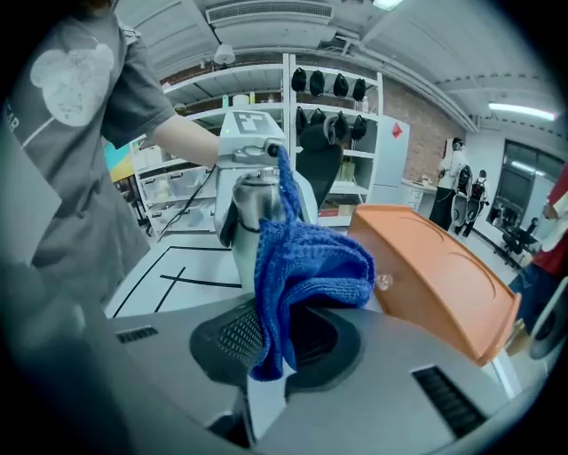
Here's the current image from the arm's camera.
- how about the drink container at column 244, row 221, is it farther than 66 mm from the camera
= Yes
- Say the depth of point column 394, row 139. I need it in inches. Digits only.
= 45.4
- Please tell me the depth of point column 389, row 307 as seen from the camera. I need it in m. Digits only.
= 0.118
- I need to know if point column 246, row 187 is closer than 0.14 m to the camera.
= Yes
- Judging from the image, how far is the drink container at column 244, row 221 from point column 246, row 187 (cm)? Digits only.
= 2.8
